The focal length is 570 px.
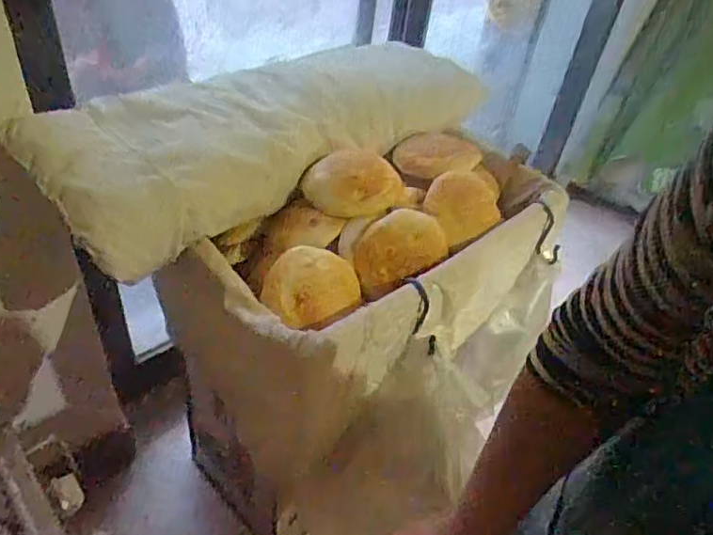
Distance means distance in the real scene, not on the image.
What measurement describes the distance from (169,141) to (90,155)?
9.9cm

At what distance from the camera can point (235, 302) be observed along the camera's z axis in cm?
68.6

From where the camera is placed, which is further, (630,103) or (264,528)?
(630,103)

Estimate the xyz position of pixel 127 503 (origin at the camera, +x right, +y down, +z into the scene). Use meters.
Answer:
(-0.494, 0.509, 1.213)

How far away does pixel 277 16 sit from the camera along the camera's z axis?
3.238 feet

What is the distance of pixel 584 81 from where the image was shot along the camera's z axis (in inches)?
94.87

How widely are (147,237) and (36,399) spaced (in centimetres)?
52.8

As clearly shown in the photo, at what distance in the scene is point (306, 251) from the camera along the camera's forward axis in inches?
28.47

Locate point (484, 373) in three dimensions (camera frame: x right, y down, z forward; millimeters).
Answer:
(219, 181, 984)

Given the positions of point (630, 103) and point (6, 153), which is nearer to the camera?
point (6, 153)

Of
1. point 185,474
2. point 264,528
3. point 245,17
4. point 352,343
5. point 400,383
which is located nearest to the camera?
point 352,343

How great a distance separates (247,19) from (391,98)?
15.23 inches

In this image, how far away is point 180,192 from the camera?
0.69 m

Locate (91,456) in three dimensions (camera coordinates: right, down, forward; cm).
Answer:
(-54.5, 38.9, 115.3)

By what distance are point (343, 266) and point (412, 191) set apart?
183 mm

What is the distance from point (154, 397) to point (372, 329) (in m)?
0.81

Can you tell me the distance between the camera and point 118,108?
74.2 cm

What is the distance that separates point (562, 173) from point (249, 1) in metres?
2.08

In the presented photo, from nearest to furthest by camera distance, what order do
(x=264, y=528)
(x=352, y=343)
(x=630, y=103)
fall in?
(x=352, y=343), (x=264, y=528), (x=630, y=103)

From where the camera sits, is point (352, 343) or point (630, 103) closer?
point (352, 343)

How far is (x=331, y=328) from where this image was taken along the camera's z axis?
2.184 ft

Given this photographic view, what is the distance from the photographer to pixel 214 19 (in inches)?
40.53

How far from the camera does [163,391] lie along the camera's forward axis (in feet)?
4.29
